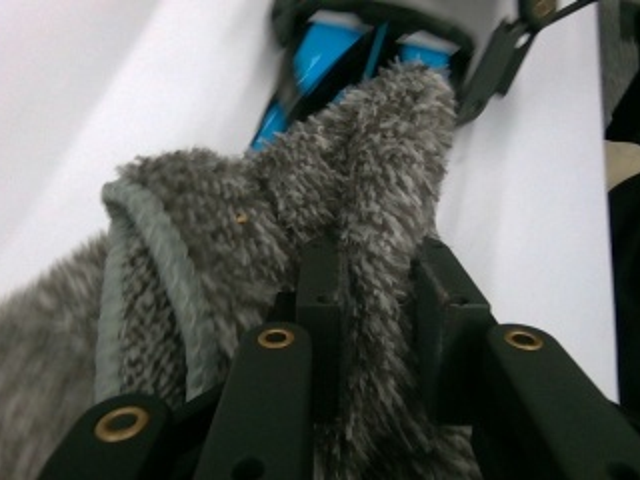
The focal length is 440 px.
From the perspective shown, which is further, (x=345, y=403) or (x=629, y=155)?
(x=629, y=155)

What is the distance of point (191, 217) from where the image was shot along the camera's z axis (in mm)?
106

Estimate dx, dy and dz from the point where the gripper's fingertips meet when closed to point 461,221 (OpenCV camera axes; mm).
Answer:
(40, -15, 48)

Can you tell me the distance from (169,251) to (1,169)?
11.1 cm

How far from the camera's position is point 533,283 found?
5.98 inches

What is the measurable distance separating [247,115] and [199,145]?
0.076 ft

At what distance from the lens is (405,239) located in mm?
94

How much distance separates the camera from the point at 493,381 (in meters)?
0.065

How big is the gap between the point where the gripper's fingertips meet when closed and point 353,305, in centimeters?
2.4

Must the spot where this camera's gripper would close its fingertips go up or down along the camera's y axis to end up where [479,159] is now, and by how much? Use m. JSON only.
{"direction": "up", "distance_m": 0.040}

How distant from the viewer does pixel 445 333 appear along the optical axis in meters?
0.074

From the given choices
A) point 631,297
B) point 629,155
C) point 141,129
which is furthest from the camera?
point 629,155

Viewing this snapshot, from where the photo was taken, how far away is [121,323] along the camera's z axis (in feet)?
0.328

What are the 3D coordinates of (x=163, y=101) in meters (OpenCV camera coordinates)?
(-0.064, -0.057, 0.179)

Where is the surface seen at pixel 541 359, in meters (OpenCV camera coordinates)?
(0.033, 0.018, 0.064)

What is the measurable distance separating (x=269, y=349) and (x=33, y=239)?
12.7cm

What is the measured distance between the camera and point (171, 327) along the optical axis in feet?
0.324

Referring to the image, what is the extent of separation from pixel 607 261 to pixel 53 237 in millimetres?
200

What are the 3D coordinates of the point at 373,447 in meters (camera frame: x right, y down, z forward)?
(0.010, 0.039, 0.082)

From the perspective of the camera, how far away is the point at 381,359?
0.276 feet

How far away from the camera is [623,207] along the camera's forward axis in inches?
10.93

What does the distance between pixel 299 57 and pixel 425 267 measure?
110 millimetres

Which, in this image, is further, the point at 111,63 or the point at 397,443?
the point at 111,63

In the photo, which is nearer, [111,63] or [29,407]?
[29,407]

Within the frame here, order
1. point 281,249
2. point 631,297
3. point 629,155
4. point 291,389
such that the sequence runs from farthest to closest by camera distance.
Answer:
point 629,155 → point 631,297 → point 281,249 → point 291,389

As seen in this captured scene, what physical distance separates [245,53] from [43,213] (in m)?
0.104

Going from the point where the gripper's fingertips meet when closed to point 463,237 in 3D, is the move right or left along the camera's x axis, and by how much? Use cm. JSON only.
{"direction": "right", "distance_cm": 3.9}
